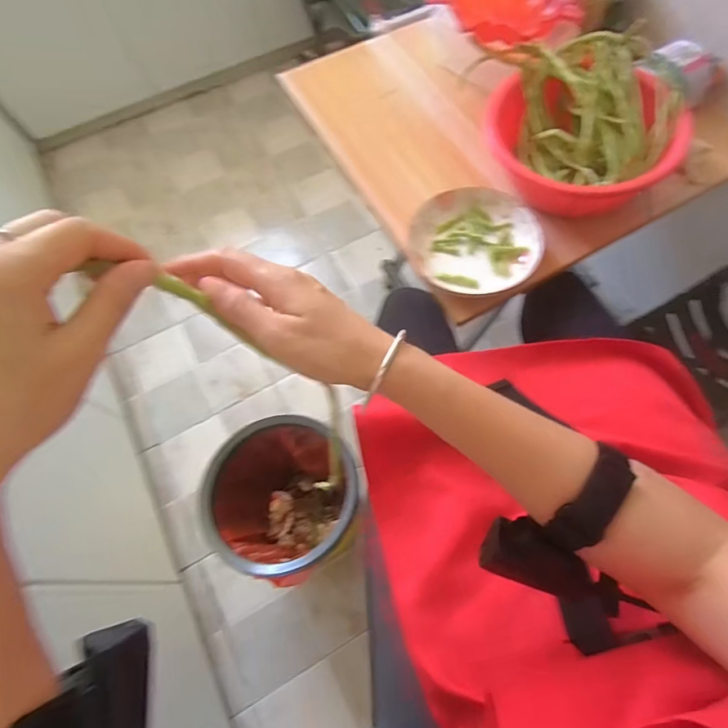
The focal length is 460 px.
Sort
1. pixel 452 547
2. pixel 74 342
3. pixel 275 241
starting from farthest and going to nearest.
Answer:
pixel 275 241
pixel 452 547
pixel 74 342

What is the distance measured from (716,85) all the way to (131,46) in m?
1.708

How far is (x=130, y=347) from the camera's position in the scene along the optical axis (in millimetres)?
1292

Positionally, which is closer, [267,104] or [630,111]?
[630,111]

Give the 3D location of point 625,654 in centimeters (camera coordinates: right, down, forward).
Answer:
(17.8, 19.7, 28.3)

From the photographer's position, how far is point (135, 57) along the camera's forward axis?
166.3cm

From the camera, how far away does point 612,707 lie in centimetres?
24.0

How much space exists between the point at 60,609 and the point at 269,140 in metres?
1.435

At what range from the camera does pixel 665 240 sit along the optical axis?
90.8 cm

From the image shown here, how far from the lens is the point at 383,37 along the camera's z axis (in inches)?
34.24

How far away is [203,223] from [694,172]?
1300mm

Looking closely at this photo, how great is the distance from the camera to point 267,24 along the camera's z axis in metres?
1.685

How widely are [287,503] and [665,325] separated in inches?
31.20

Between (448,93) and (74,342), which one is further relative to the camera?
(448,93)

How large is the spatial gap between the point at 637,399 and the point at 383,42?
0.781m

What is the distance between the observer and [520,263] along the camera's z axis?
0.597 meters

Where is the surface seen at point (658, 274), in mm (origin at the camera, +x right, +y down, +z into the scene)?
(671, -204, 962)

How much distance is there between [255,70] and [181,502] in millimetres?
1533

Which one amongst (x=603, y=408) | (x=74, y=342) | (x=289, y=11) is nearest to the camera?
(x=74, y=342)

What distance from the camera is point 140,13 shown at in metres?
1.614

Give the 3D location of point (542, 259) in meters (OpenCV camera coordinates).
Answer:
(0.246, -0.142, 0.602)

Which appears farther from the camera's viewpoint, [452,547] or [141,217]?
[141,217]

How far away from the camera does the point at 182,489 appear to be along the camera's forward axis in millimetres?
1160
